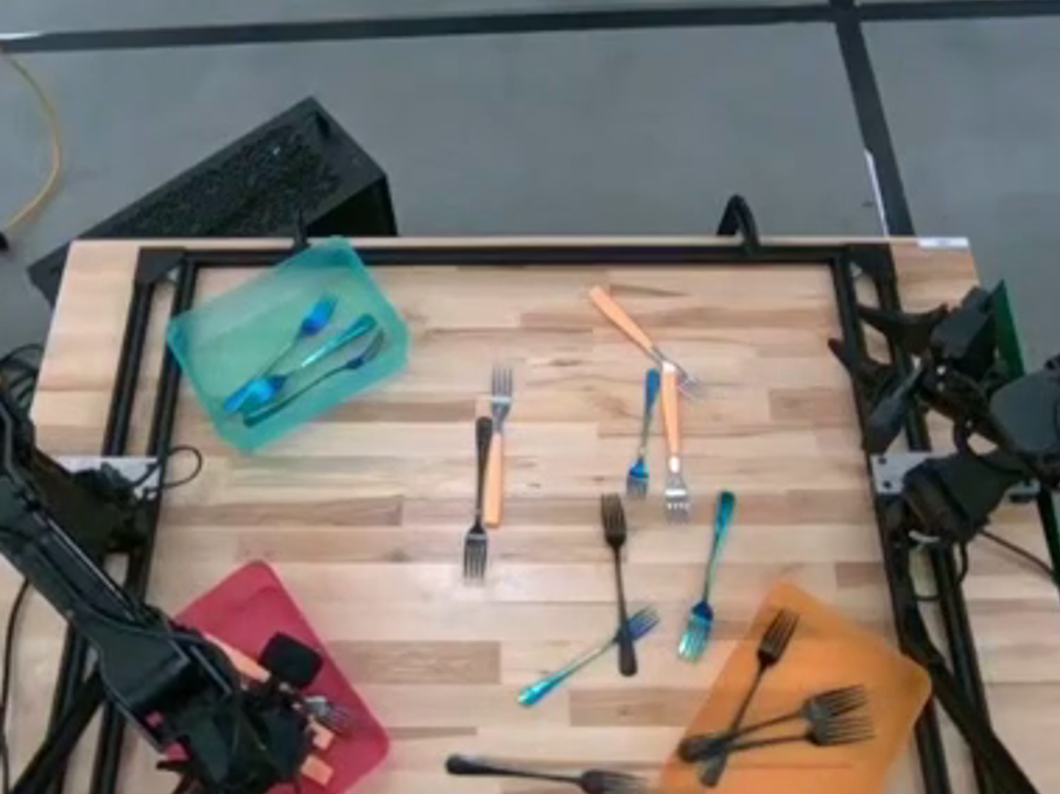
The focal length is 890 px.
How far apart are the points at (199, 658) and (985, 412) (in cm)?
69.0
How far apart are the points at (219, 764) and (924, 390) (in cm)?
67.1
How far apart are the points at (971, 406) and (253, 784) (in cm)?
68.0
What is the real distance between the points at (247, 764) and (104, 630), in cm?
15.8
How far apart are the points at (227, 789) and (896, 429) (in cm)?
62.8
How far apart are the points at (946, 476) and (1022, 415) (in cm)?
25.1
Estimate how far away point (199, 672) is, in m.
0.730
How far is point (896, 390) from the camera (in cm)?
78.9
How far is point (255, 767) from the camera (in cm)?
72.7
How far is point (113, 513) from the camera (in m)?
0.892
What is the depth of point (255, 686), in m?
0.891
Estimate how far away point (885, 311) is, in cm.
83.3
